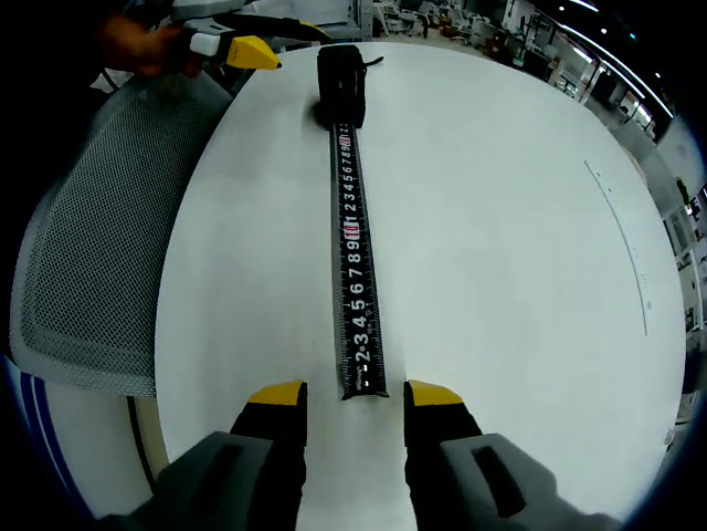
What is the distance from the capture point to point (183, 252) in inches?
6.45

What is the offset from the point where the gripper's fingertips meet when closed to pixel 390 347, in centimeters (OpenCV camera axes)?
(1.7, -1.7, 1.1)

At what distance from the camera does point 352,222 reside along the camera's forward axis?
153 mm

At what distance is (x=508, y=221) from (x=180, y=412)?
31.0cm

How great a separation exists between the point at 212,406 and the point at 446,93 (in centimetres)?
43.7

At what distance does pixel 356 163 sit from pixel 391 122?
3.48 inches

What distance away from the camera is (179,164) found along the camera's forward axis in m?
0.20

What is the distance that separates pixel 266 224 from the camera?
6.64 inches

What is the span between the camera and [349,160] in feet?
0.57

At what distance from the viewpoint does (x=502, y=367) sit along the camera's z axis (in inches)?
5.01

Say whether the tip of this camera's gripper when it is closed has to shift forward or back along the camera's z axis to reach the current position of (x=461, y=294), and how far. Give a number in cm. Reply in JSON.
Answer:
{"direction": "forward", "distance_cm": 2.0}

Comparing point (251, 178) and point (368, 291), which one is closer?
point (368, 291)

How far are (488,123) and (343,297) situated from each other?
0.28 metres

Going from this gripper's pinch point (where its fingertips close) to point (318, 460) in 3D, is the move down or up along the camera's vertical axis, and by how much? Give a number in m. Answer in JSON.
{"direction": "down", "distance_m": 0.056}

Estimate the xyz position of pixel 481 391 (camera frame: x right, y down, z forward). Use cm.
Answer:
(8.2, 7.7, 12.3)

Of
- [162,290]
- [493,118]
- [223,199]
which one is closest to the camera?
[162,290]

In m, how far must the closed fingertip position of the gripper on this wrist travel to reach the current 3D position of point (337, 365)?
0.02

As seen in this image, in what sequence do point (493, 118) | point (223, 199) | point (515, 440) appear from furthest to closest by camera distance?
point (493, 118)
point (223, 199)
point (515, 440)

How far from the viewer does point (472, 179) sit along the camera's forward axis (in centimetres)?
18.0

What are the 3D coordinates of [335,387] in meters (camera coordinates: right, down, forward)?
(-0.012, 0.068, 0.129)

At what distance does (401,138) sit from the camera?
0.653 ft

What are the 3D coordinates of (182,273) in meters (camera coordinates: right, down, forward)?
(-0.145, 0.000, 0.157)

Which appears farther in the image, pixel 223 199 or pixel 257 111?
pixel 257 111

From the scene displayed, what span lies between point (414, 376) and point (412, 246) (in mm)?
87

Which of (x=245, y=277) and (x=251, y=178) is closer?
(x=245, y=277)

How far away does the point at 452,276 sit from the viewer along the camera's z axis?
15.0 centimetres

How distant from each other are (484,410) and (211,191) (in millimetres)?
291
